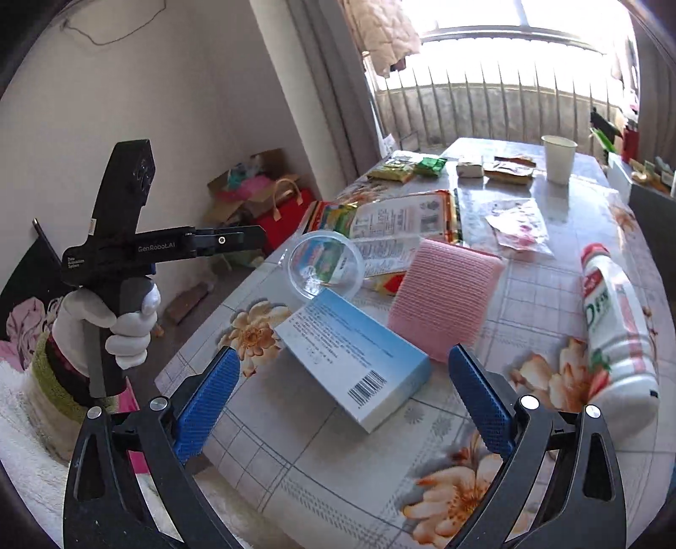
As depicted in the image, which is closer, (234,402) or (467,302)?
(467,302)

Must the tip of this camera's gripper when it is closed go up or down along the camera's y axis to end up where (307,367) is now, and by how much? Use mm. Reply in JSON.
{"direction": "down", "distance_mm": 35}

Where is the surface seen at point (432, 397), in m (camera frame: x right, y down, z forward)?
(0.067, 0.092, 0.178)

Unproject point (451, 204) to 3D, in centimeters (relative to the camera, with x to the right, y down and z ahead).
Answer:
(14.3, -9.9, 32.2)

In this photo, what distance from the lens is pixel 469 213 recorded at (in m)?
0.343

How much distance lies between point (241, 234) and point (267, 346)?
13.6 centimetres

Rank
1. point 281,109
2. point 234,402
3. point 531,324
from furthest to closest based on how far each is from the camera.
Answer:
point 281,109, point 234,402, point 531,324

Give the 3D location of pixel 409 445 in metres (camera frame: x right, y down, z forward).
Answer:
(0.046, 0.121, 0.154)

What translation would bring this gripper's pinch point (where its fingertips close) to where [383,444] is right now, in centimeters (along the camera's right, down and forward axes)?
(2.6, 8.5, 3.1)

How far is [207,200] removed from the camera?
134.1 centimetres

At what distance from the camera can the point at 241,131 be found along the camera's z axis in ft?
4.157

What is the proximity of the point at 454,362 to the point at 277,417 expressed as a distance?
169 mm

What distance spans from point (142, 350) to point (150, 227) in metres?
1.363

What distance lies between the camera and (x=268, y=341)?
0.880ft

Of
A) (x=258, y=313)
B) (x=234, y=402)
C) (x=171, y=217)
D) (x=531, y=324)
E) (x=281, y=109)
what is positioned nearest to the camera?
(x=531, y=324)

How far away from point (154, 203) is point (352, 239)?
1.338 m

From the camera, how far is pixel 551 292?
203 mm

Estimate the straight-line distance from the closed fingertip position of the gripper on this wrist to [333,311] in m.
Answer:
0.105

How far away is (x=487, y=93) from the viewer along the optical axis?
1.383 metres

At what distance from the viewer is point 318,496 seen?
5.47 inches

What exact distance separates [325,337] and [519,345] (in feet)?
0.554

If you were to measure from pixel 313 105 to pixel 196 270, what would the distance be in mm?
1134

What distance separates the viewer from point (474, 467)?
0.412 feet

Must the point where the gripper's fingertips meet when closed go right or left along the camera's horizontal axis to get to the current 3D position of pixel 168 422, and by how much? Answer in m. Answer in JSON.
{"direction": "left", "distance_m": 0.055}

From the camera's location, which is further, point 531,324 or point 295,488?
point 531,324

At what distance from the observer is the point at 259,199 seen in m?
1.093

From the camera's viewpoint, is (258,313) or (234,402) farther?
(258,313)
